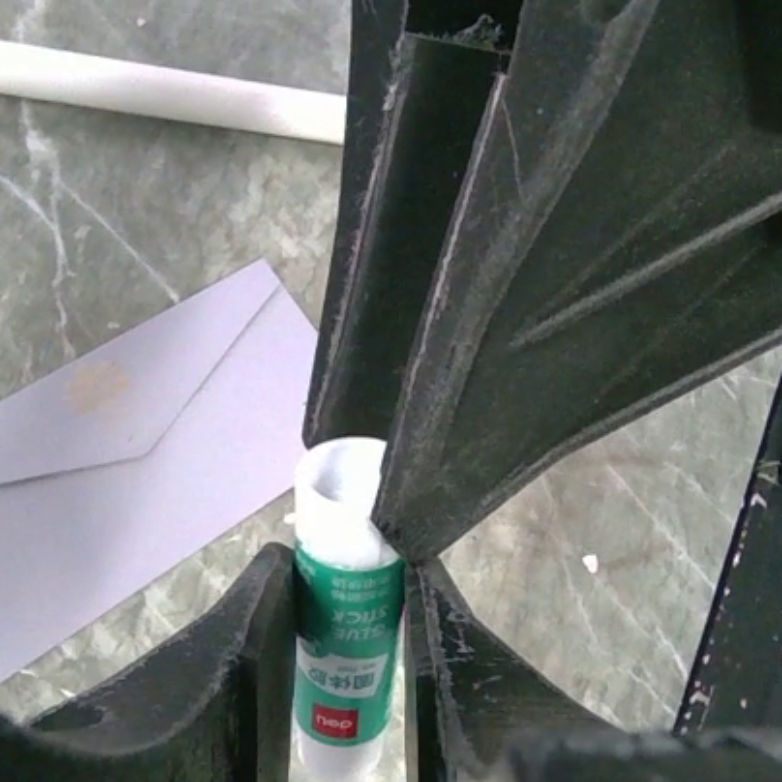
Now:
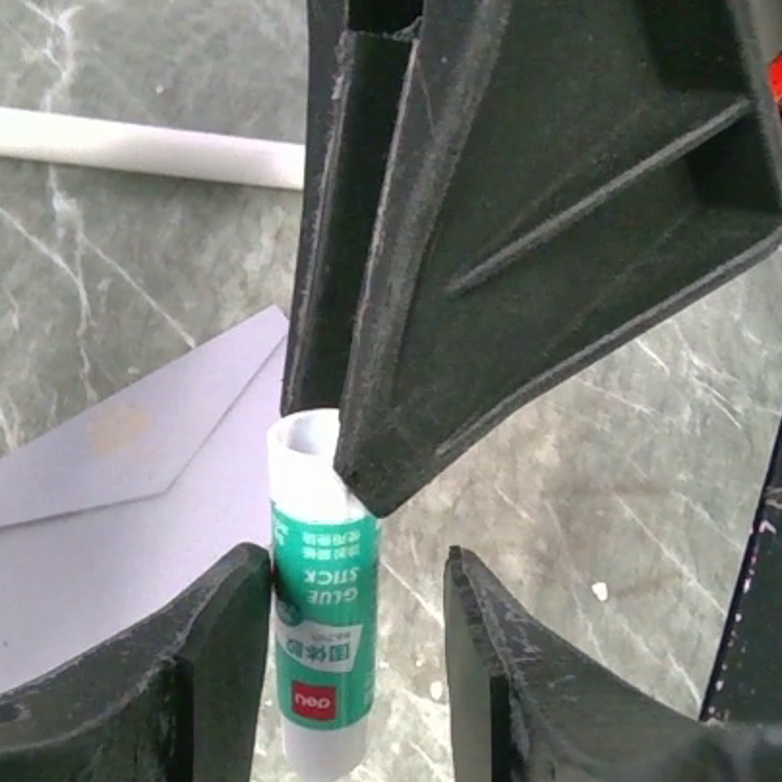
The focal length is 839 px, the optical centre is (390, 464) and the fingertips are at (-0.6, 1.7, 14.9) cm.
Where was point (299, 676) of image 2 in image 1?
[321, 701]
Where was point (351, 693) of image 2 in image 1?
[371, 715]
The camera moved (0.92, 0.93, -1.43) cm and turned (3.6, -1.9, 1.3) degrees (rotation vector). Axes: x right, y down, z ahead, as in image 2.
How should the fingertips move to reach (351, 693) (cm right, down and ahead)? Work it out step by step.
Same point in image 1: (371, 715)
Lens distortion: small
Corrected for the turn = (371, 715) rotated by (-3.6, 1.9, -1.3) degrees = (405, 774)
Disparity in y = 774 - 693 = 81 px
Pixels from centre = 774 - 464 = 310 px
Depth = (focal length * move down - pixels from centre * move ahead) / disparity = (839 * 0.93 - 310 * (-1.43)) / 81 = (780.27 - (-443.3)) / 81 = 1223.57 / 81 = 15.1 cm
Right of the camera = (x - centre x) * depth / focal length = (351 - 390) * 15.1 / 839 = -0.7 cm
Down from the camera = (y - centre y) * depth / focal length = (693 - 464) * 15.1 / 839 = 4.1 cm
Offset = (right, down, depth) - fingertips = (-0.7, 4.1, 15.1) - (-0.6, 1.7, 14.9) = (-0.1, 2.4, 0.2) cm
Would the fingertips close on that exact spot? maybe
